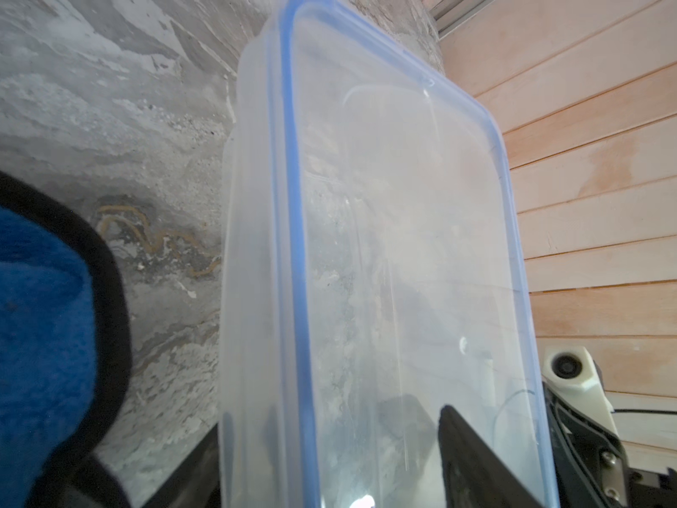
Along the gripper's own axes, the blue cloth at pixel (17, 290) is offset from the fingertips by 8.1 centimetres to the left, 5.0 centimetres up and 0.2 centimetres back.
